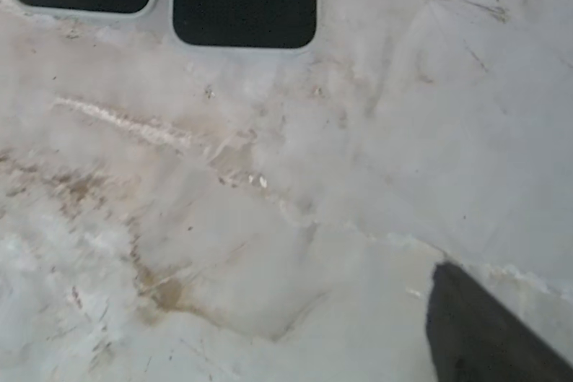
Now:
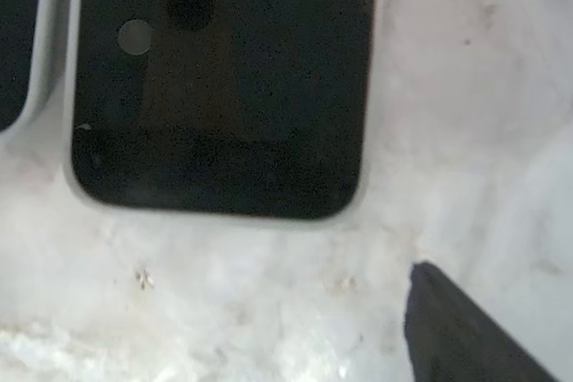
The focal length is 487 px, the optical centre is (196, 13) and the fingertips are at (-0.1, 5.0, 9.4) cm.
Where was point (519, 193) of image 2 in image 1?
[405, 40]
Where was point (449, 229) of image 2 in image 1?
[369, 61]
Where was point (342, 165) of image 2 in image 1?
[308, 20]
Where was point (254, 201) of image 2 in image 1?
[266, 40]
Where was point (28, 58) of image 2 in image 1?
out of view
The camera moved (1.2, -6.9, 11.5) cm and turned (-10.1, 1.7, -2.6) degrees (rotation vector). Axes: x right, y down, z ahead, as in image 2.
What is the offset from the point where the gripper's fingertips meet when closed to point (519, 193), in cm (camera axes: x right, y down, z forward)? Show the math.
Match in image 1: (405, 40)
Lens distortion: small
Without the rotation = (405, 40) rotated by (10.1, -1.7, 2.6) degrees = (389, -37)
Shift in y = -37 − 193 = -230 px
Pixels from centre = -37 − 13 = -50 px
Depth = (focal length × move down − pixels from centre × move ahead) ÷ shift = (487 × (-6.9) − (-50) × 11.5) ÷ (-230) = (-3360.3 − (-575)) ÷ (-230) = -2785.3 ÷ (-230) = 12.1 cm
Right of the camera ≈ 8.0 cm
Down from the camera ≈ 4.2 cm
From the fingertips = (right, down, depth) − fingertips = (8.0, 4.2, 12.1) − (-0.1, 5.0, 9.4) = (8.1, -0.8, 2.7) cm
Would closing now pinch that exact spot? no
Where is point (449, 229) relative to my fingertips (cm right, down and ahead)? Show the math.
Match in image 1: (369, 61)
Lens distortion: small
Without the rotation = (369, 61) rotated by (10.1, -1.7, 2.6) degrees = (352, -18)
Shift in y = -18 − 229 = -247 px
Pixels from centre = -18 − 13 = -31 px
Depth = (focal length × move down − pixels from centre × move ahead) ÷ shift = (487 × (-6.9) − (-31) × 11.5) ÷ (-247) = (-3360.3 − (-356.5)) ÷ (-247) = -3003.8 ÷ (-247) = 12.2 cm
Right of the camera ≈ 6.4 cm
Down from the camera ≈ 5.0 cm
From the fingertips = (right, down, depth) − fingertips = (6.4, 5.0, 12.2) − (-0.1, 5.0, 9.4) = (6.5, 0.0, 2.8) cm
Would closing now pinch that exact spot? no
